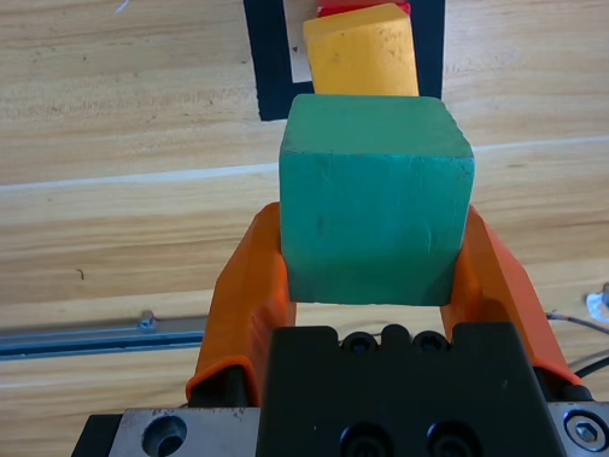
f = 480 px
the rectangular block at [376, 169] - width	1.6 inches.
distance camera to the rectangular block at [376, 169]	3.8 inches.
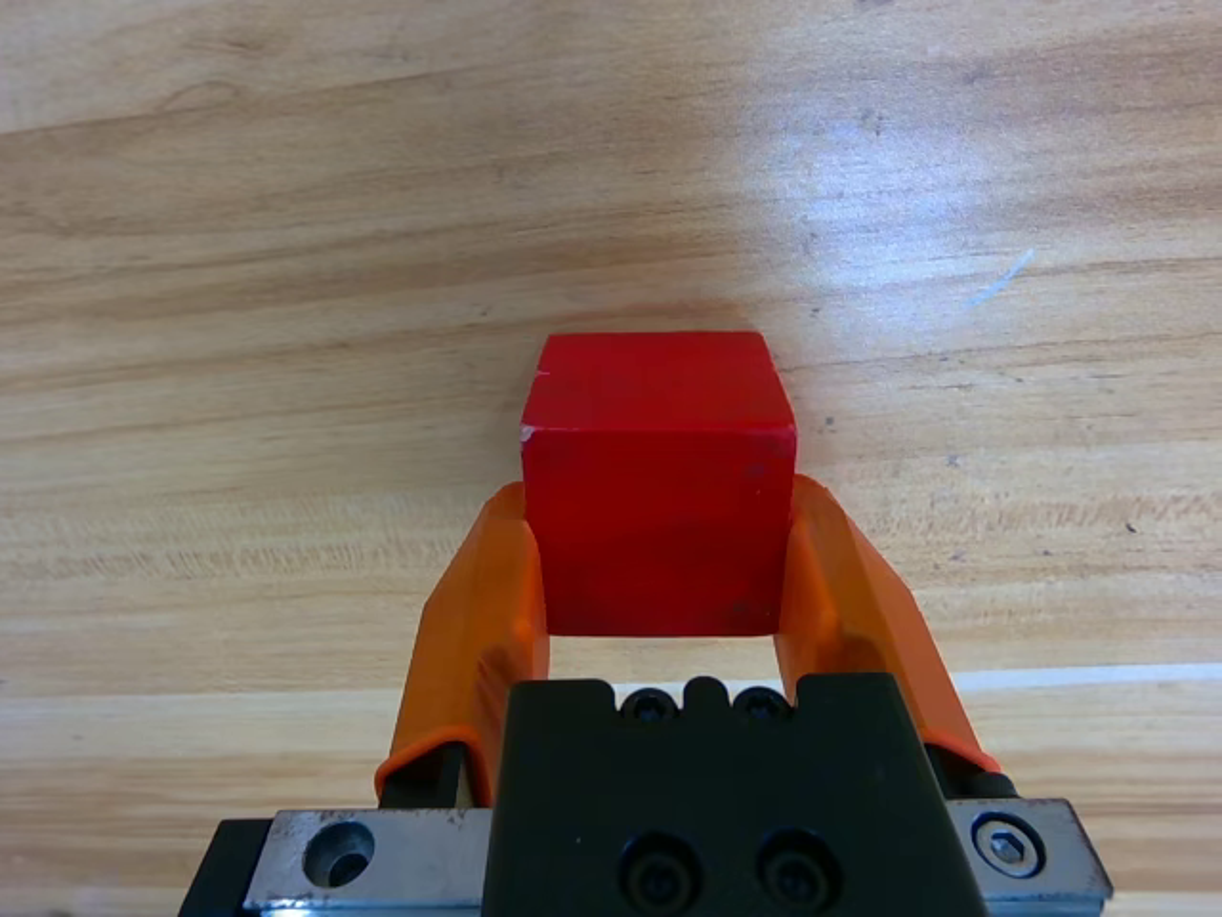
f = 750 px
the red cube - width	1.6 inches.
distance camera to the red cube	4.3 inches.
